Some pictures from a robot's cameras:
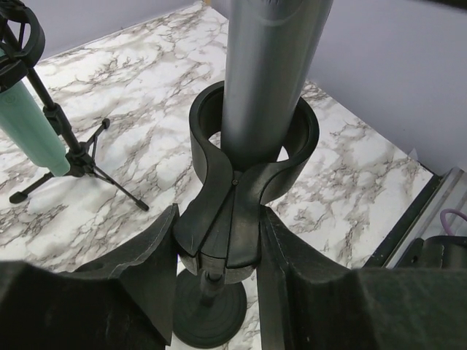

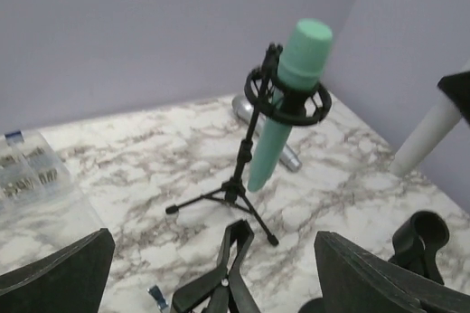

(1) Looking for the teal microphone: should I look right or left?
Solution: right
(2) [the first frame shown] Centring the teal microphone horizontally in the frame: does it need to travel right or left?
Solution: right
